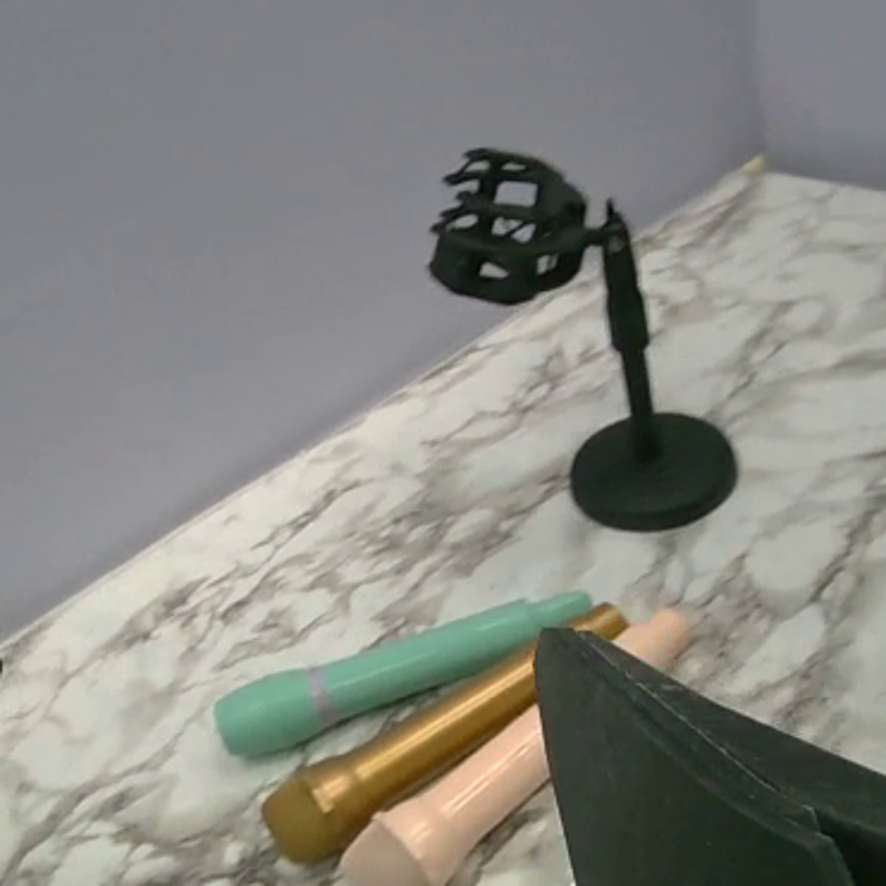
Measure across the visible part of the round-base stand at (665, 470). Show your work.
Real size ≈ 10.5 cm
Edge pixels: (571, 489), (733, 458)
Apparent size = √((733 − 571)² + (489 − 458)²) = 165 px
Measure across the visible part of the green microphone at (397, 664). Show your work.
Real size ≈ 23.2 cm
Edge pixels: (220, 735), (579, 592)
Apparent size = √((579 − 220)² + (735 − 592)²) = 386 px
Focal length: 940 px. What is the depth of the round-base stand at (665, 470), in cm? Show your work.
Depth = focal length × real size / apparent size = 940 × 10.5 / 165 = 59.8 cm
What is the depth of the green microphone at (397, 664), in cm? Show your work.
Depth = focal length × real size / apparent size = 940 × 23.2 / 386 = 56.5 cm
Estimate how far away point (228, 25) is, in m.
0.642
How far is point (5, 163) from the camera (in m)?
0.614
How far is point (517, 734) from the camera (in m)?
0.495
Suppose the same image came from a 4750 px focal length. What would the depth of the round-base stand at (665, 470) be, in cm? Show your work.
Depth = focal length × real size / apparent size = 4750 × 10.5 / 165 = 302.3 cm
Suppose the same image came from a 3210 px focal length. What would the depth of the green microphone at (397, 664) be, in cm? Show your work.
Depth = focal length × real size / apparent size = 3210 × 23.2 / 386 = 192.9 cm
